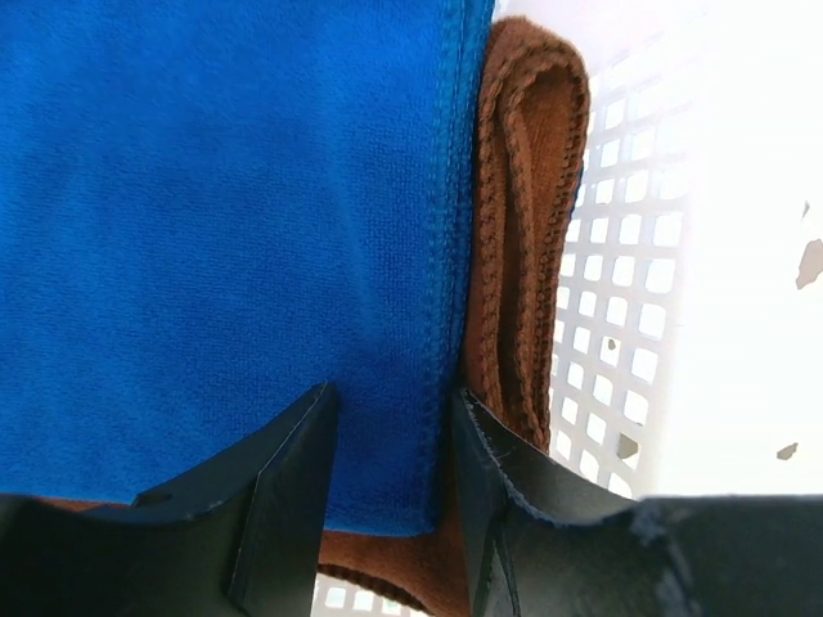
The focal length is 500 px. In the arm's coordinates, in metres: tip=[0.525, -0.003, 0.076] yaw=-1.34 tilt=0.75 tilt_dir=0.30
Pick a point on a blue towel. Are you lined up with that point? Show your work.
Blue towel: at (235, 179)
Spot straight below the gripper: (392, 395)
Gap right in the picture ≈ -0.043 m
Gap up in the picture ≈ 0.061 m
Picture right, in the arm's axes = (cos(yaw), sin(yaw)) = (cos(-1.34), sin(-1.34)) = (0.229, -0.973)
Picture up, in the arm's axes = (-sin(yaw), cos(yaw)) = (0.973, 0.229)
Move = gap right · picture right + gap up · picture up = -0.043 · (0.229, -0.973) + 0.061 · (0.973, 0.229) = (0.050, 0.056) m
Target = tip + move = (0.525, -0.003) + (0.050, 0.056) = (0.575, 0.053) m
Length of the move = √(0.050² + 0.056²) = 0.075 m
Lined up (within 0.02 m)? 0.075 ≥ 0.02, so no
